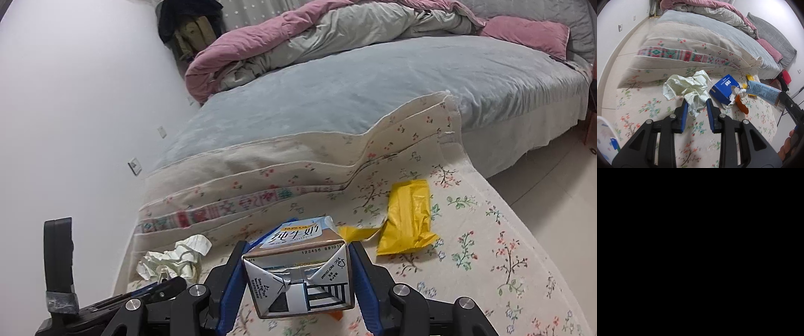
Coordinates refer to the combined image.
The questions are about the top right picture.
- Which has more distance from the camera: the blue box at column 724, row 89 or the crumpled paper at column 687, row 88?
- the blue box
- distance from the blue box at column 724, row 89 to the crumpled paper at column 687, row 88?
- about 118 mm
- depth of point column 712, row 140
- about 144 mm
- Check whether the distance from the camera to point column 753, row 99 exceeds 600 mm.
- no
